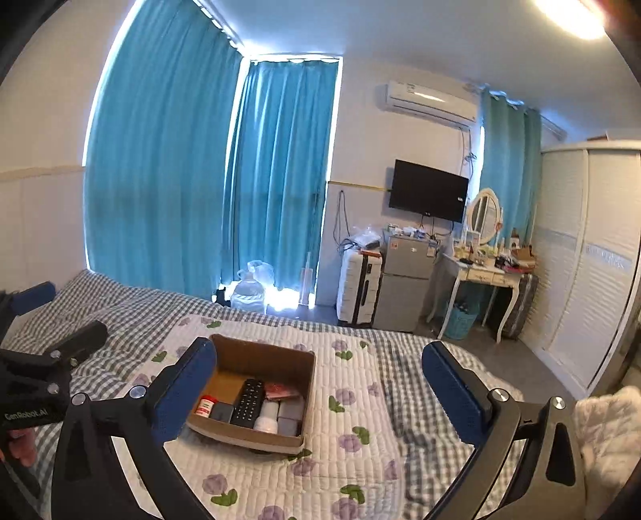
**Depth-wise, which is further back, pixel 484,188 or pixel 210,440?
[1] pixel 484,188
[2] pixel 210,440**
1

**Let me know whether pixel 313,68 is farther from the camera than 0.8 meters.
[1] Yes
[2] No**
1

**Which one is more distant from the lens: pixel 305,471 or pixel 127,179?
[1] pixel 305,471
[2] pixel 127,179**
2

